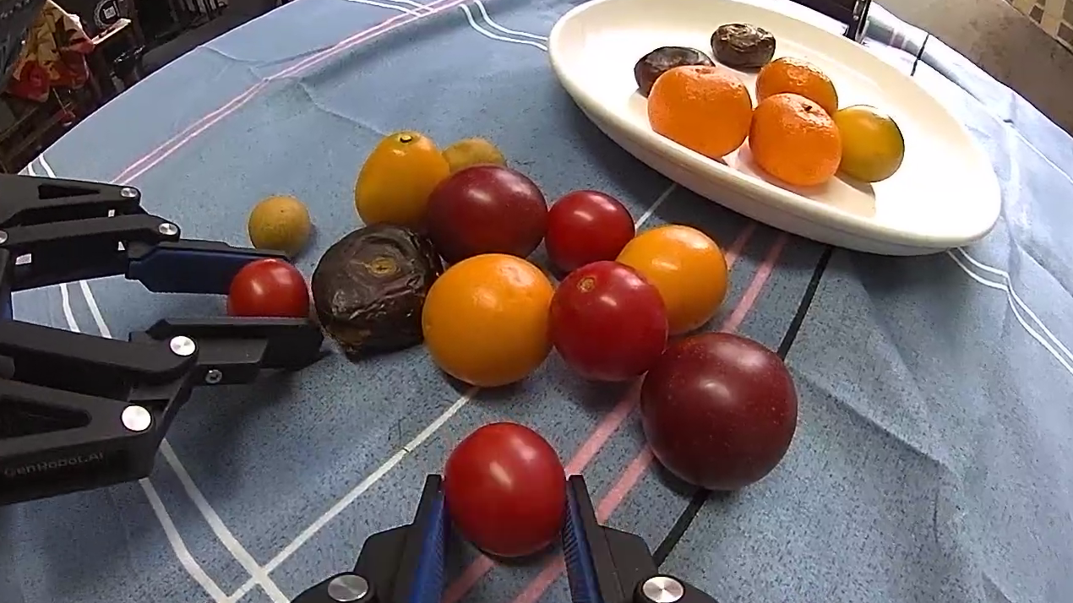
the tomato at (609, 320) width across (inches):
1.2
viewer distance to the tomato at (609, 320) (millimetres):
122
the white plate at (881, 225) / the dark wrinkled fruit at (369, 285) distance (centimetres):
17.3
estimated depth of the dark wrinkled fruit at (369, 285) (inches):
6.0
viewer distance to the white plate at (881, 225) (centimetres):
14.1
